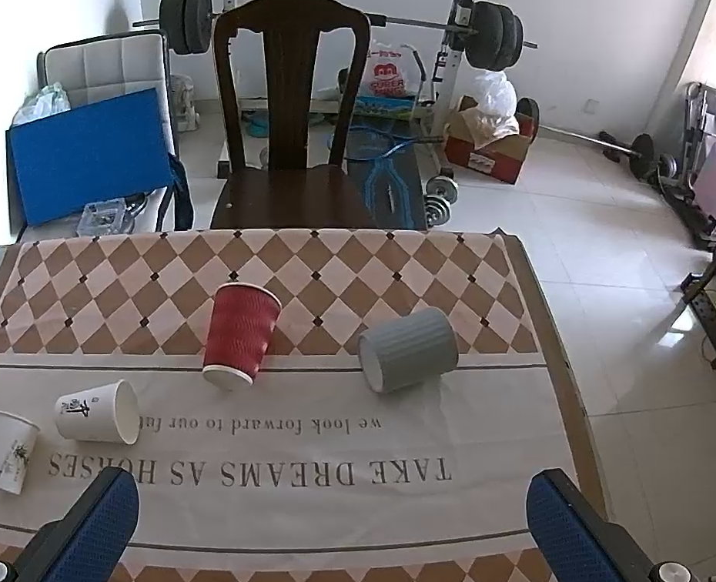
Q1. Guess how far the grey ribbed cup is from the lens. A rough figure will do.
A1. 548 mm.

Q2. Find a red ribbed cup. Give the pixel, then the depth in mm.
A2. (241, 336), 544 mm

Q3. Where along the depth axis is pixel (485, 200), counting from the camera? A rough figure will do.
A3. I'd estimate 2120 mm.

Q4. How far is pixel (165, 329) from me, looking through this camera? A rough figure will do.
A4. The camera is 615 mm from pixel (165, 329).

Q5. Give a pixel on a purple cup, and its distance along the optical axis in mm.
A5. I can't see the purple cup here.

